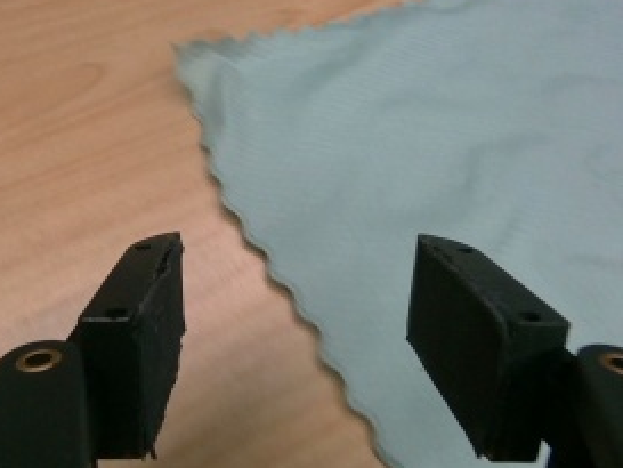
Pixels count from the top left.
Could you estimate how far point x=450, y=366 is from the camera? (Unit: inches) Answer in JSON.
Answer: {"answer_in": 3.2}
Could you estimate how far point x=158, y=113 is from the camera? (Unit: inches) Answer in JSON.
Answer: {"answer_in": 6.7}
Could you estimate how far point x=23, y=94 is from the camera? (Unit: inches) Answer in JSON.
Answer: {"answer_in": 6.4}
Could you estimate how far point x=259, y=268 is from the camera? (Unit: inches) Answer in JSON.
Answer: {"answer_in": 5.8}
